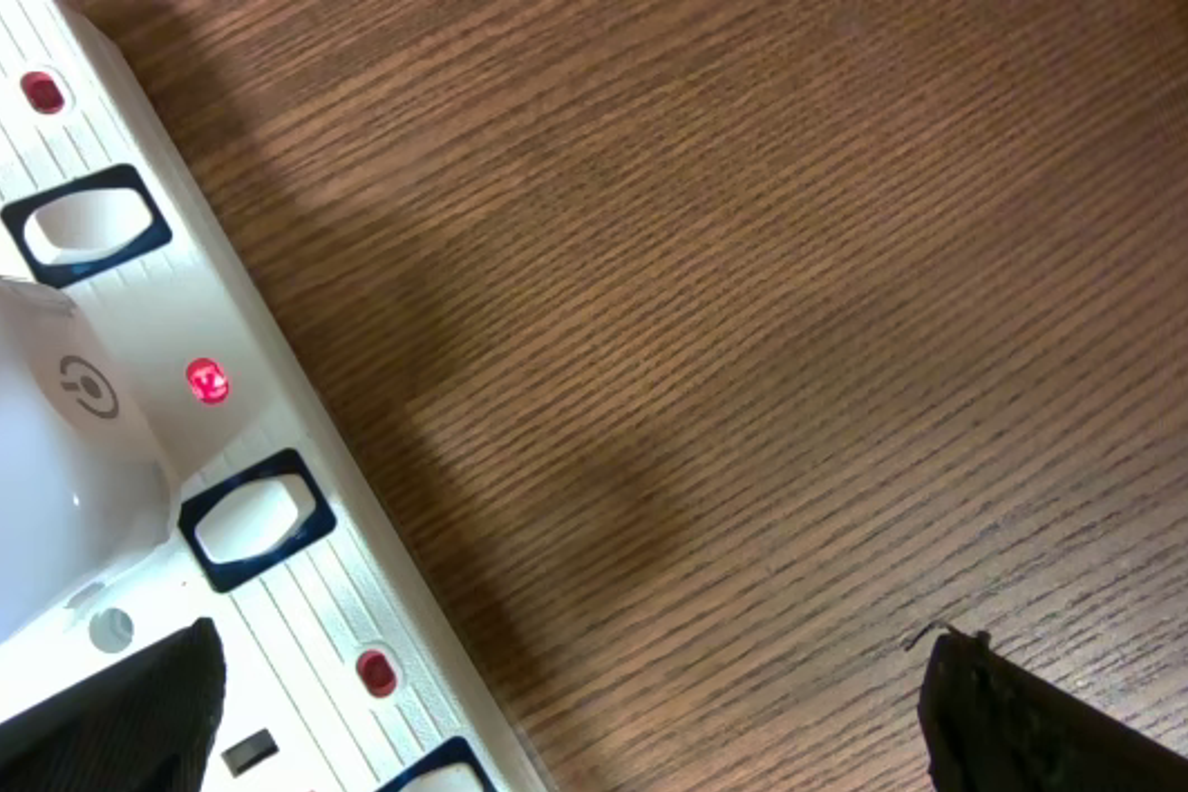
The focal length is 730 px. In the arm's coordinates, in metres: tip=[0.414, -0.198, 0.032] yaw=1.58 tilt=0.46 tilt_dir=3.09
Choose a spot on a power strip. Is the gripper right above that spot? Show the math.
Power strip: pixel (12, 112)
Spot straight below the gripper: (569, 593)
Error right in the picture ≈ -0.089 m
Error up in the picture ≈ 0.081 m
Picture right, in the arm's axes = (cos(yaw), sin(yaw)) = (cos(1.58), sin(1.58)) = (-0.009, 1.000)
Picture up, in the arm's axes = (-sin(yaw), cos(yaw)) = (-1.000, -0.009)
Move = error right × picture right + error up × picture up = -0.089 × (-0.009, 1.000) + 0.081 × (-1.000, -0.009) = (-0.080, -0.090) m
New position = tip + move = (0.414, -0.198) + (-0.080, -0.090) = (0.334, -0.288) m
Length of the move = √((-0.080)² + (-0.090)²) = 0.120 m
Lined up (within 0.02 m)? 0.120 ≥ 0.02, so no
